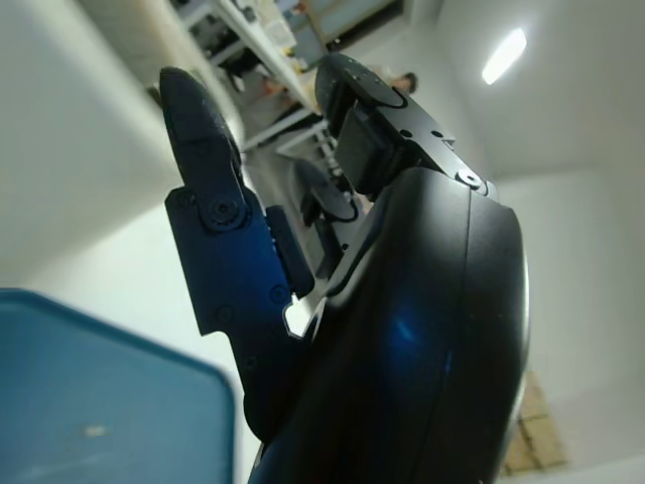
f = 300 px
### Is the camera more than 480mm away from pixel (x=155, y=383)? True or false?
False.

